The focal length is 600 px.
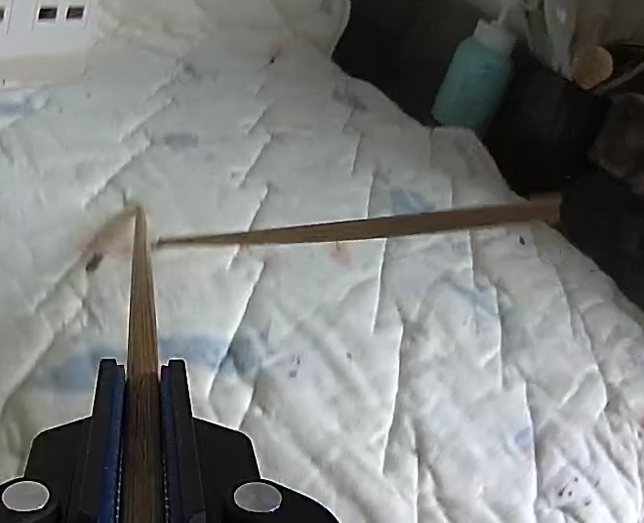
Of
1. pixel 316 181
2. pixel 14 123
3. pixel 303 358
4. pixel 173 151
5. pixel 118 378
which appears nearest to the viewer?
pixel 118 378

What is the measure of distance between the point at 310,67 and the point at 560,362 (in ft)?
1.318

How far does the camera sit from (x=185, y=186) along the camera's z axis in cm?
32.4

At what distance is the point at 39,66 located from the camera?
361 millimetres

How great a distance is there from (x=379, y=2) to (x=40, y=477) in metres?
0.671

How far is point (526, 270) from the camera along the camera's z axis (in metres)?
0.397

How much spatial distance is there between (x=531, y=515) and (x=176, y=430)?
7.52 inches

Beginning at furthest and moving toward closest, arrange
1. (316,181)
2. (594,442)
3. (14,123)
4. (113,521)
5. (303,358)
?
(316,181)
(14,123)
(594,442)
(303,358)
(113,521)

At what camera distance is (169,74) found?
456mm

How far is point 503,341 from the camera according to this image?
0.319 metres

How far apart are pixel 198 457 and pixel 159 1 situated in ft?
1.533

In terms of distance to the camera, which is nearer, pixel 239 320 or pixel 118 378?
pixel 118 378

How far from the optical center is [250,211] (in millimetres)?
330

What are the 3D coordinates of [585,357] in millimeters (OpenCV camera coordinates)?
(165, 58, 341)

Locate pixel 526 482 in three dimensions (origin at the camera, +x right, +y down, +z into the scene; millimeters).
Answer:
(94, 94, 241)

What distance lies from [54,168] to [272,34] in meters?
0.342

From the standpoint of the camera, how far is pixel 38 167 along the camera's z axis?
288mm

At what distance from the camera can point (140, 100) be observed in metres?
0.400

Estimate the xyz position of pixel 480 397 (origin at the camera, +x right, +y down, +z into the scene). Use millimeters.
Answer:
(78, 63, 275)

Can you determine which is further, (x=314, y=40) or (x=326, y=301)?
(x=314, y=40)

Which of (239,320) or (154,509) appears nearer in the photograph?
(154,509)

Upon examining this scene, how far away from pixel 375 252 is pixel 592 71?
417 millimetres

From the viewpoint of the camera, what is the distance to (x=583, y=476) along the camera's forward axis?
256mm
